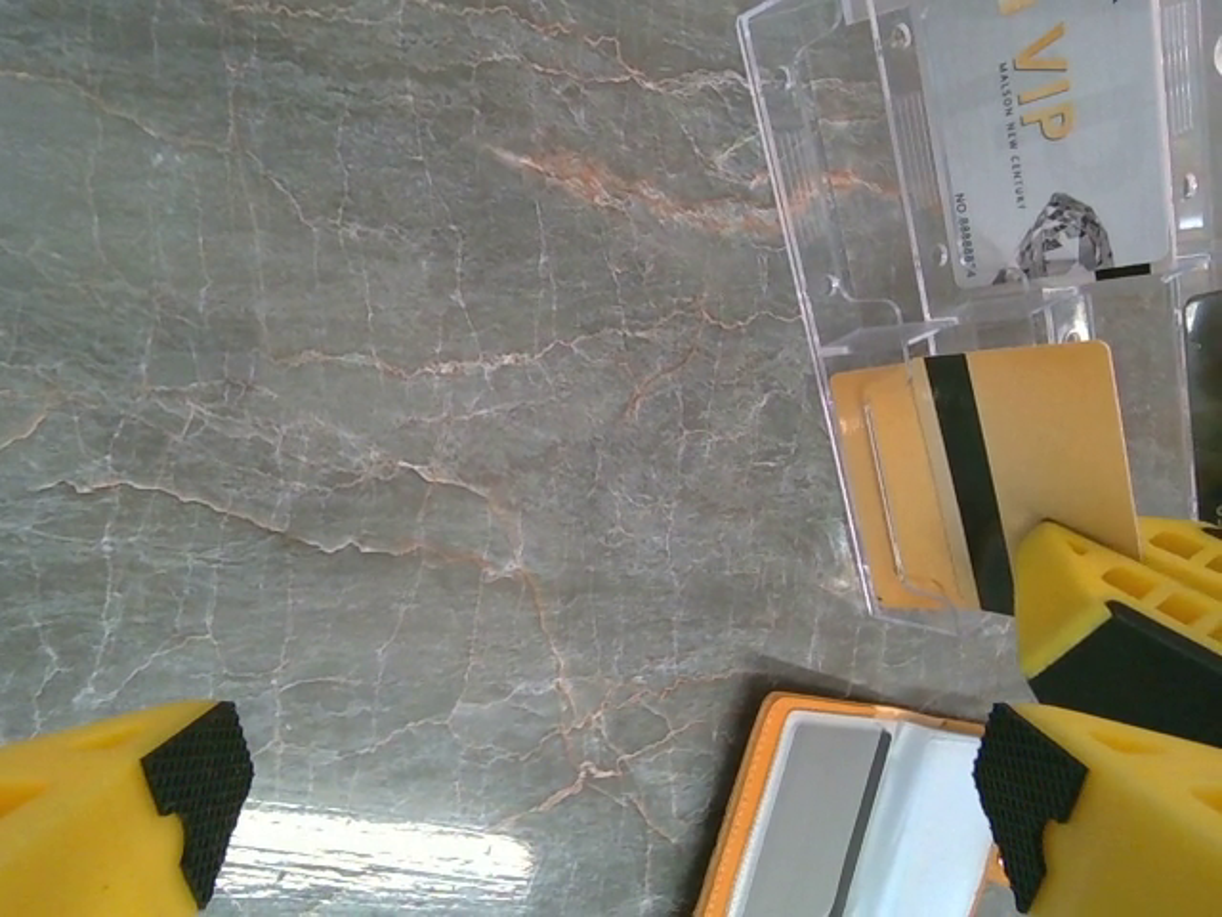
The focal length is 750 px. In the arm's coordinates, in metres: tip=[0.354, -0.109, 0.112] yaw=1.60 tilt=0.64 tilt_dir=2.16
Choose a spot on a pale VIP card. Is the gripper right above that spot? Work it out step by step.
Pale VIP card: pixel (1045, 109)
Going straight down, the gripper lands at: (392, 563)
Gap right in the image ≈ 0.159 m
Gap up in the image ≈ 0.109 m
Image right, in the arm's axes = (cos(yaw), sin(yaw)) = (cos(1.60), sin(1.60)) = (-0.029, 1.000)
Image up, in the arm's axes = (-sin(yaw), cos(yaw)) = (-1.000, -0.029)
Move = gap right × image right + gap up × image up = 0.159 × (-0.029, 1.000) + 0.109 × (-1.000, -0.029) = (-0.114, 0.156) m
New position = tip + move = (0.354, -0.109) + (-0.114, 0.156) = (0.240, 0.047) m
Length of the move = √((-0.114)² + 0.156²) = 0.193 m
Lined up (within 0.02 m)? 0.193 ≥ 0.02, so no
